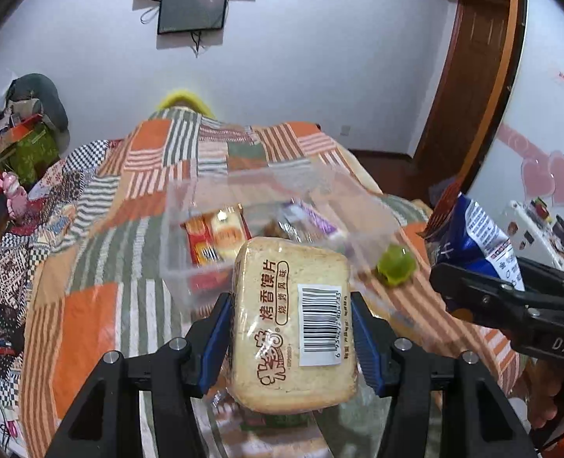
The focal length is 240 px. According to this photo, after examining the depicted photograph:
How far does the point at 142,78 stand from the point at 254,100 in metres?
0.782

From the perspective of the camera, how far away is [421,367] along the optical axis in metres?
0.057

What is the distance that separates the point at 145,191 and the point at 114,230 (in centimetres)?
20.7

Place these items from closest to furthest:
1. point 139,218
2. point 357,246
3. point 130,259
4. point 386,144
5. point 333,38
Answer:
1. point 357,246
2. point 130,259
3. point 139,218
4. point 333,38
5. point 386,144

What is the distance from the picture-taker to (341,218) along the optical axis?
0.371 meters

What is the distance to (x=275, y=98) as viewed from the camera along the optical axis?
4.902 ft

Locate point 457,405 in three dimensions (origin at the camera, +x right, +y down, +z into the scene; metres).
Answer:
(0.053, 0.054, 0.043)

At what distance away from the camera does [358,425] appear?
0.150 metres

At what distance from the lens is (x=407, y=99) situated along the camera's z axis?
172.1 centimetres

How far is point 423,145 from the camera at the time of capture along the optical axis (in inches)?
75.45

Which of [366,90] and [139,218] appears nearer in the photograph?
[139,218]

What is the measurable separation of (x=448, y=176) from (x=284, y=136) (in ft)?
5.644

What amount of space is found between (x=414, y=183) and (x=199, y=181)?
202.7cm

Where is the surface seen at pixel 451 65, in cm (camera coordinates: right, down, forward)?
(146.2, -147.0, 133.4)

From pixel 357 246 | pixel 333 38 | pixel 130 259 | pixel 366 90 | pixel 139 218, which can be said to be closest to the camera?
pixel 357 246

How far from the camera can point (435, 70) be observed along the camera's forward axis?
152.0 centimetres

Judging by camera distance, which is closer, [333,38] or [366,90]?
[333,38]

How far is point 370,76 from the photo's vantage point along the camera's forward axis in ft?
4.956

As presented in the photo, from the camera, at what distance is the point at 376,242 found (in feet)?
0.859

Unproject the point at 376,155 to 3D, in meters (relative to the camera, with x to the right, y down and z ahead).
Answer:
(0.897, -0.708, 2.101)

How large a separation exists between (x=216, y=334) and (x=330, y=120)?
6.305ft

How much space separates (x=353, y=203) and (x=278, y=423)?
11.45 inches

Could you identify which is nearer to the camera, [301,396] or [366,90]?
[301,396]
